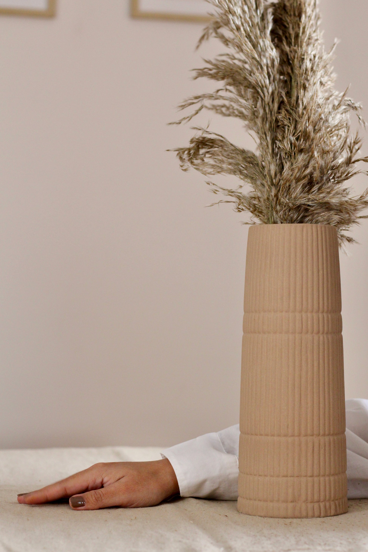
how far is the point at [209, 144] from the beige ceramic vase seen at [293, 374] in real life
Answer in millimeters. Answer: 274 millimeters
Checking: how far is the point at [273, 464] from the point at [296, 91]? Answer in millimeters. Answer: 393 millimeters
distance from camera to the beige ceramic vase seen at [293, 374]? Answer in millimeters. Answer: 825 millimeters
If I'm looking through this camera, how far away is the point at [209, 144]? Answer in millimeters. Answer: 908 millimeters
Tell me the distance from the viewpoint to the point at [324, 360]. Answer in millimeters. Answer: 832 millimeters
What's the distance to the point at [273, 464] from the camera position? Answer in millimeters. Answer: 822 millimeters
